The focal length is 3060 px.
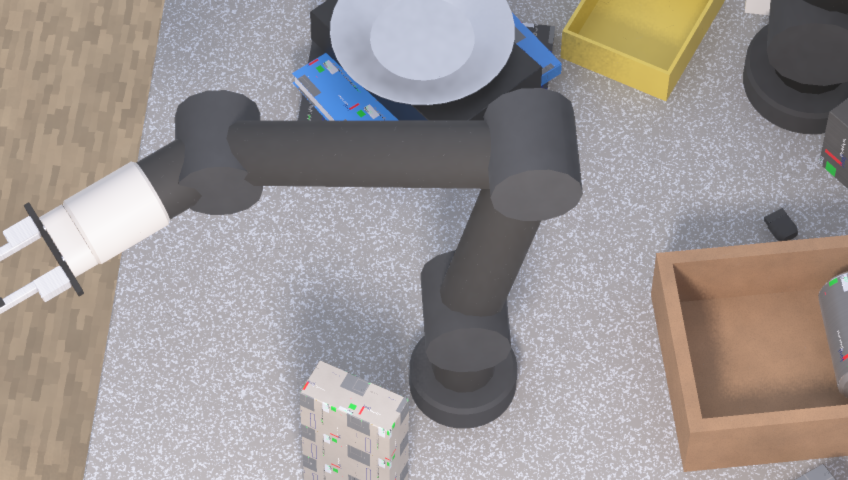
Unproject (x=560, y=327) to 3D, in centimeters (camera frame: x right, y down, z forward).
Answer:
(13.3, 8.5, 298.8)

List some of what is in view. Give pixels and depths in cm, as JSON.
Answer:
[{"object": "plug", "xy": [781, 225], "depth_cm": 304.0}]

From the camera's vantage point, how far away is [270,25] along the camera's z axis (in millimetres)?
3188

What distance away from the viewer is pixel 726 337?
298.0 cm

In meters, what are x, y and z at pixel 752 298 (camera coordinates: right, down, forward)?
(0.322, 0.057, 3.005)

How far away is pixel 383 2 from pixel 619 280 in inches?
14.73

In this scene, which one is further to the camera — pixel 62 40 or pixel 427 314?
pixel 62 40

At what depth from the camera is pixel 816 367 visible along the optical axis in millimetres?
2962

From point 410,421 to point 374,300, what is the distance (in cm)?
14.1

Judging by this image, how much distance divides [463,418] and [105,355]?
35.6 cm

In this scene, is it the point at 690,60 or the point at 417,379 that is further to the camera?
the point at 690,60

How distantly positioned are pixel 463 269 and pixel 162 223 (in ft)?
0.910

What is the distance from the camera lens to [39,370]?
3.858 m

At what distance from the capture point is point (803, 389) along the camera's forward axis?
9.674ft

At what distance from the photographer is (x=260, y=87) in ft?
10.315

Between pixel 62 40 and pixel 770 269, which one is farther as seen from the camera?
pixel 62 40

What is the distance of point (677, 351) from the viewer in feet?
9.471

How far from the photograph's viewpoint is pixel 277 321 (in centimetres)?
298.9
